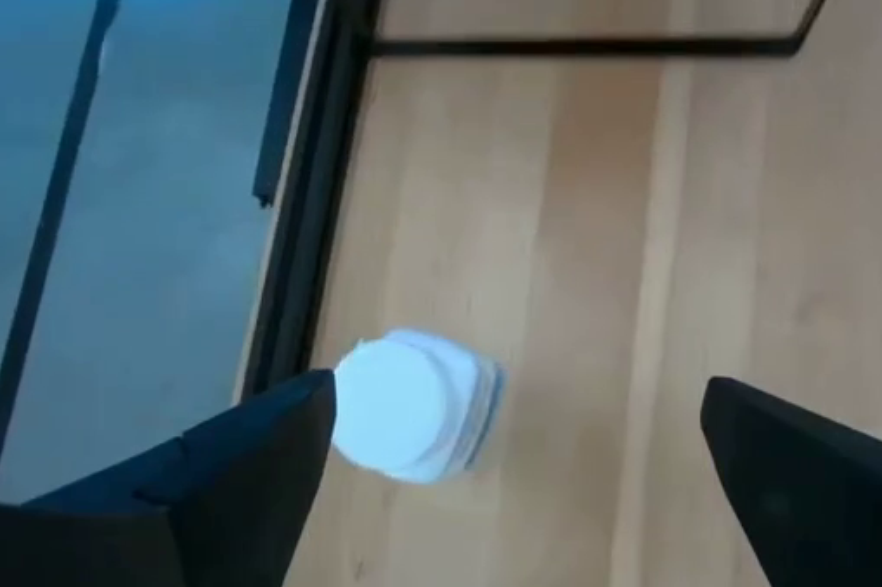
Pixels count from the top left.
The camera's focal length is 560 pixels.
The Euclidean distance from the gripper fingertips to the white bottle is 6.4 cm.
